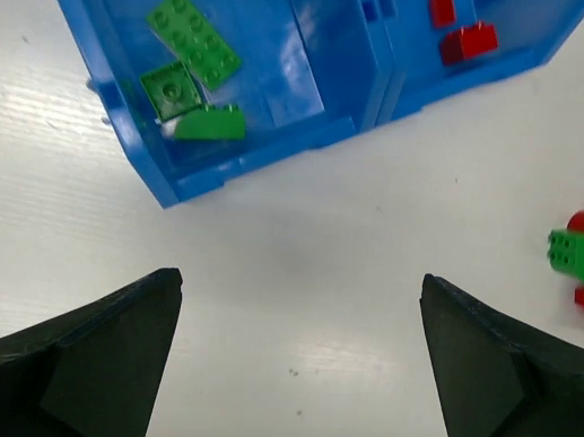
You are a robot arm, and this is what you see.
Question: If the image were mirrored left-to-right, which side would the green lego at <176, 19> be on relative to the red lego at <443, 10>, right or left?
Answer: right

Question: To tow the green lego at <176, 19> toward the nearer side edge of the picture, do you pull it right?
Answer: no

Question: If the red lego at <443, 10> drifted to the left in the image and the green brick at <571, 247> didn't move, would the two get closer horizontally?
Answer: no

